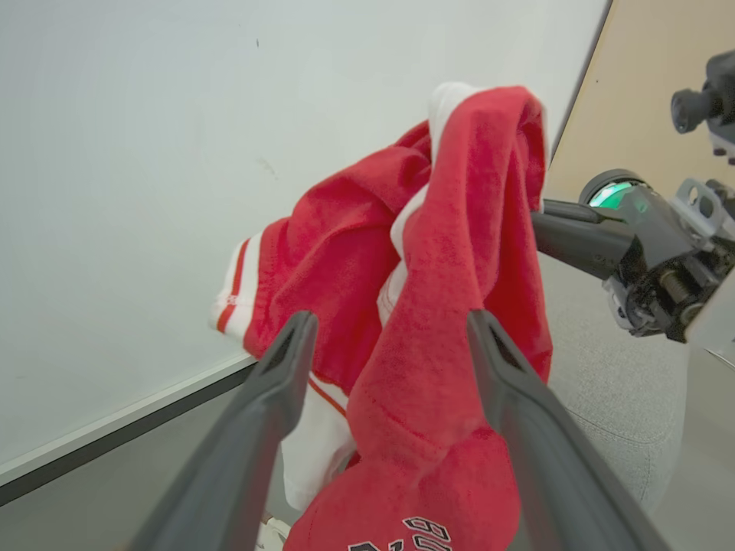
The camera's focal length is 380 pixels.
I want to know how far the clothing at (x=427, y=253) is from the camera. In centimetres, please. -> 11.6
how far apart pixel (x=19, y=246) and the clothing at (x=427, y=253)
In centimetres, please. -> 49.5
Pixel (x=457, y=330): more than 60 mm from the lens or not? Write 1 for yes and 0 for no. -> 1
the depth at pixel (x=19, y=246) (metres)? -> 0.410
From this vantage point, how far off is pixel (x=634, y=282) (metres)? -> 0.172
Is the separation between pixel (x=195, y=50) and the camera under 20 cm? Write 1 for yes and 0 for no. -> 0
